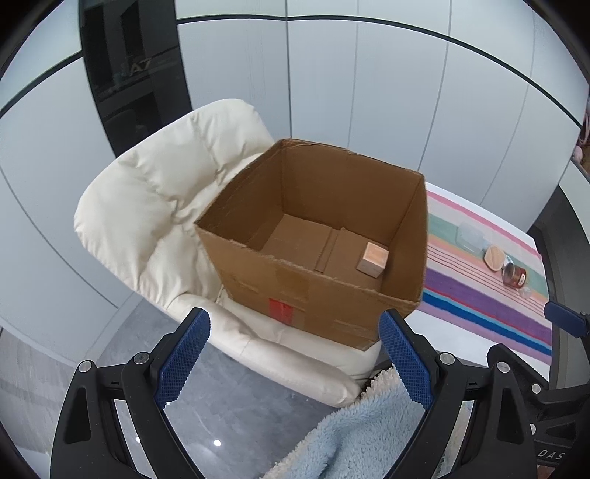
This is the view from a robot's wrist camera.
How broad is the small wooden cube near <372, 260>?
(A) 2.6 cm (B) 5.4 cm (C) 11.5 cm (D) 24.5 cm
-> B
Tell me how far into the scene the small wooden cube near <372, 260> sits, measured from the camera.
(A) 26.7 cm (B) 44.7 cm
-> B
